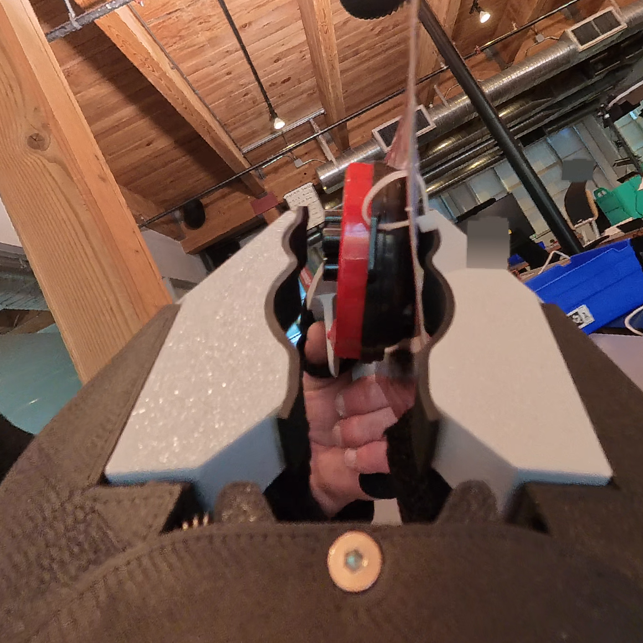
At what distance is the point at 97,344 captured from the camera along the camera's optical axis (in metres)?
0.974

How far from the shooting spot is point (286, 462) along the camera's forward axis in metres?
0.082

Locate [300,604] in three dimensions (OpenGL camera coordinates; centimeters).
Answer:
(-0.1, -2.8, -5.2)

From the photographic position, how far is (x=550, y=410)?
7.1cm

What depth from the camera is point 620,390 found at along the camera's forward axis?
0.073m

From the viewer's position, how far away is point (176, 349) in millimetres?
86

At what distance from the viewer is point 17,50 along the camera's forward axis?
0.986 metres

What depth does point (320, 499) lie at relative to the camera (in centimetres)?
35.1

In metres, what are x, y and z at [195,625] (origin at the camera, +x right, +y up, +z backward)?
(-0.012, -0.029, -0.051)

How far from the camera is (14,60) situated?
0.986 metres

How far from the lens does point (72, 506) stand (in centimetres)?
6.6

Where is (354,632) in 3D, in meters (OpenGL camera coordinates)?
(0.004, -0.030, -0.050)
